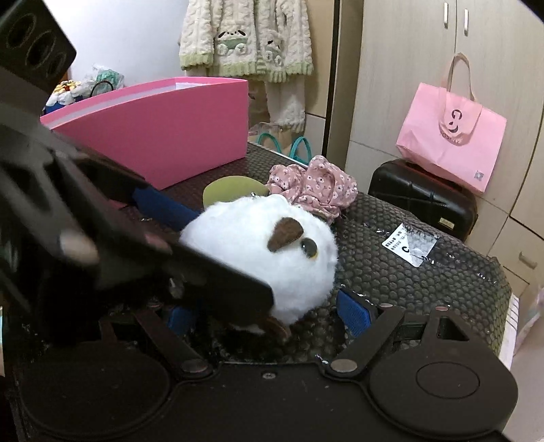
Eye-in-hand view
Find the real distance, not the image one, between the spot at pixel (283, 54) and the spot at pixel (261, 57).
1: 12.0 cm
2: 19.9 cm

1

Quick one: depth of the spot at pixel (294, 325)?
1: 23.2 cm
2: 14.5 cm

2

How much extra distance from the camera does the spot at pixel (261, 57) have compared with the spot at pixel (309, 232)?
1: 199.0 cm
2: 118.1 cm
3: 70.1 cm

3

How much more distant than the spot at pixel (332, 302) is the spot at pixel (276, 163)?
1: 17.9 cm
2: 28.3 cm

1

